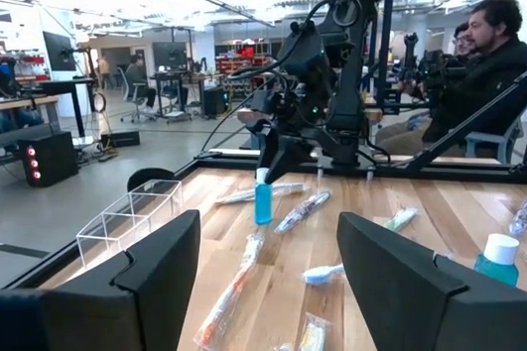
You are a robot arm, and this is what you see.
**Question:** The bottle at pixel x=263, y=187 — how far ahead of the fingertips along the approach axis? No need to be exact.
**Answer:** About 375 mm.

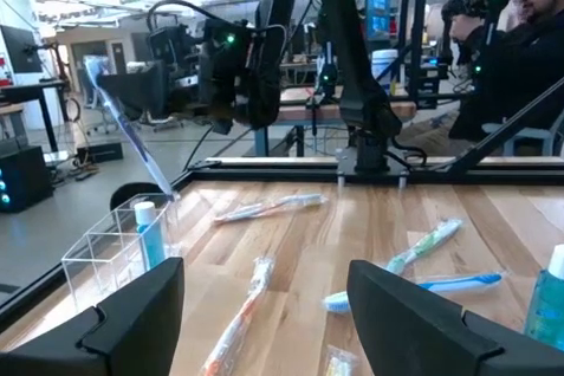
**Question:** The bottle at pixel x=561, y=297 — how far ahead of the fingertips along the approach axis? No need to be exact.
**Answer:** About 137 mm.

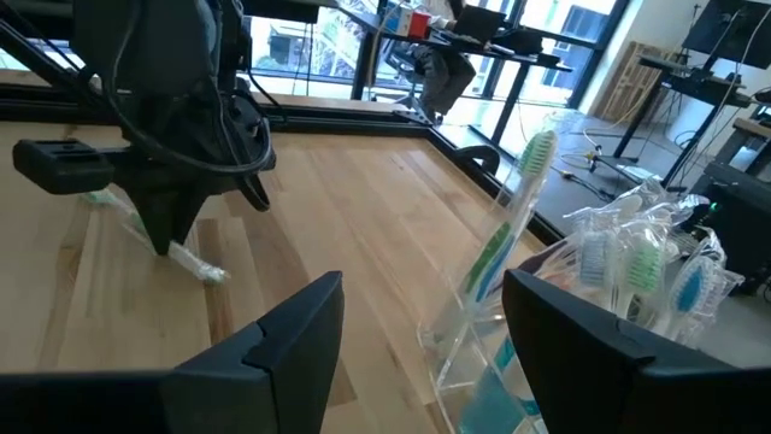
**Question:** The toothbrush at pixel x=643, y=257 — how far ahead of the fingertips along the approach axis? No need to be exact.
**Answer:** About 78 mm.

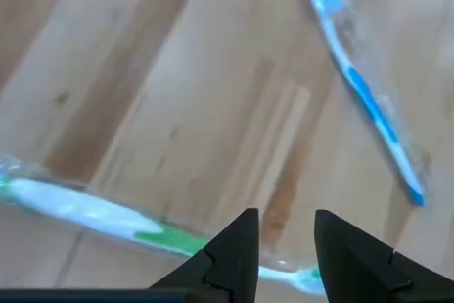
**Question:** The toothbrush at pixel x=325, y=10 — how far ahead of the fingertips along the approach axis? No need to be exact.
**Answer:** About 127 mm.

